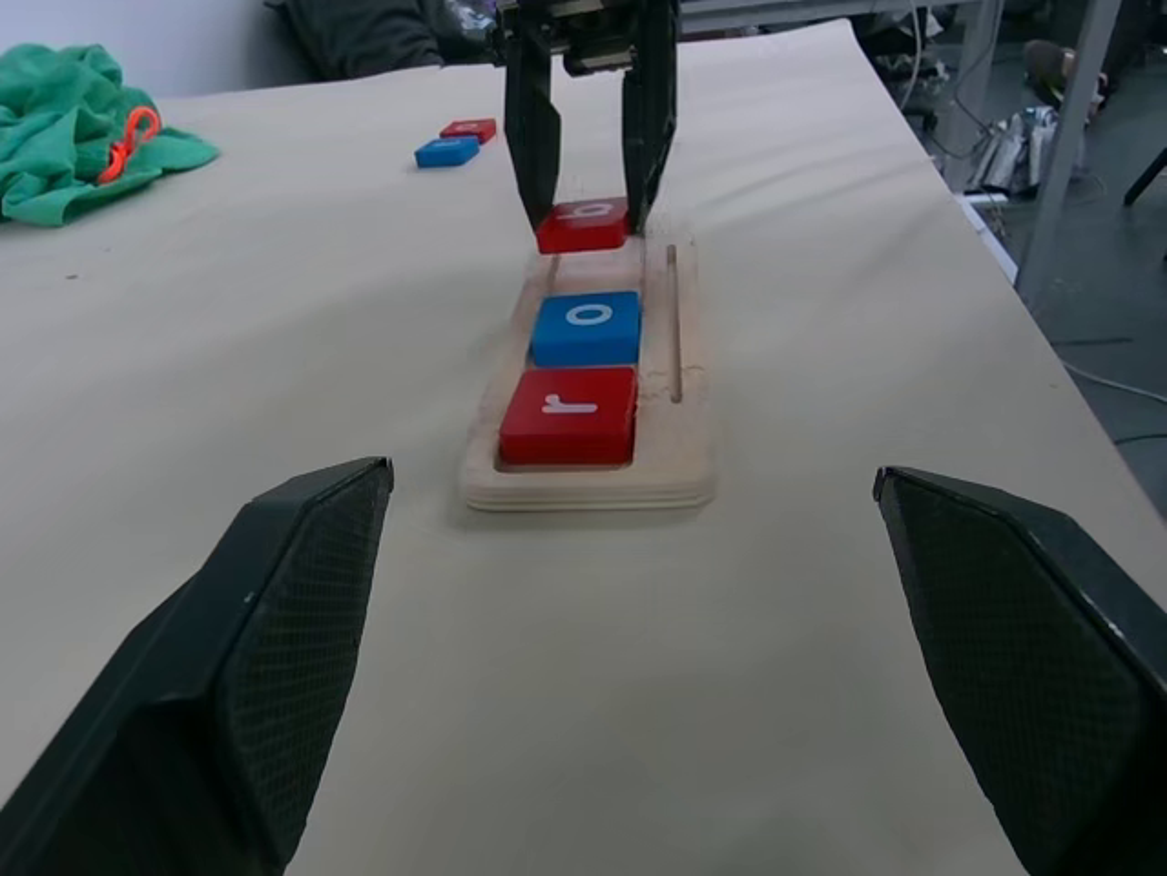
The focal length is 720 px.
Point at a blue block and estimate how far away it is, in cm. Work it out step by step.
Position in the image: (580, 329)
Opposite edges: (533, 333), (639, 326)
Size in the image = √((639 - 533)² + (333 - 326)²) = 106 px
Physical size ≈ 3.1 cm
Depth = focal length × physical size / size in the image = 720 × 3.1 / 106 = 21.1 cm
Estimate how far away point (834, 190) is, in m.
0.310
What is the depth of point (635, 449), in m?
0.168
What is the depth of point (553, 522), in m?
0.163
